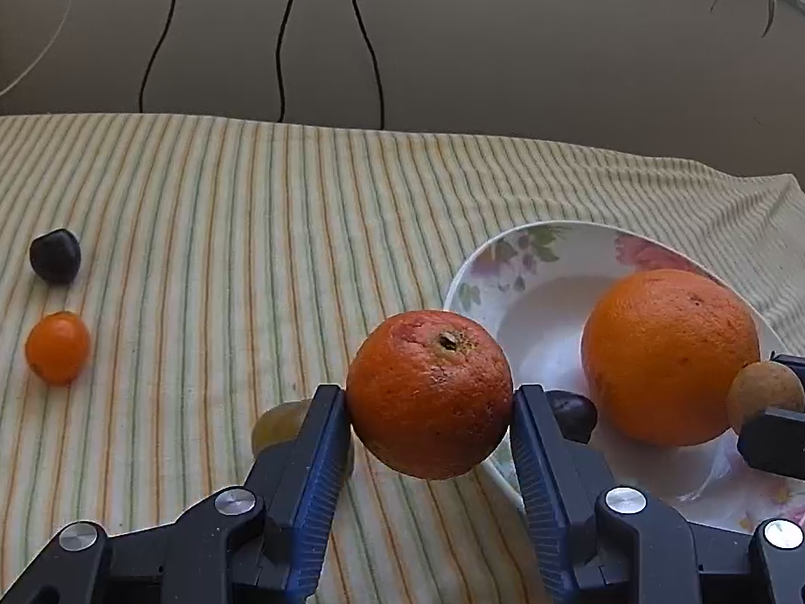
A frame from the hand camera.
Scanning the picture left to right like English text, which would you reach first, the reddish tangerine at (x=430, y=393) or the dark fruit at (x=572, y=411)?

the reddish tangerine

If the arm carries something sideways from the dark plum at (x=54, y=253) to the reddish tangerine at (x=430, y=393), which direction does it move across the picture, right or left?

right

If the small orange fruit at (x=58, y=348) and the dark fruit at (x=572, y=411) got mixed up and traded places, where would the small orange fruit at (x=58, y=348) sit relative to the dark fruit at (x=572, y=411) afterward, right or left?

right

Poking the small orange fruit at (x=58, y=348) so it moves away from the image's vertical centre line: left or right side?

right

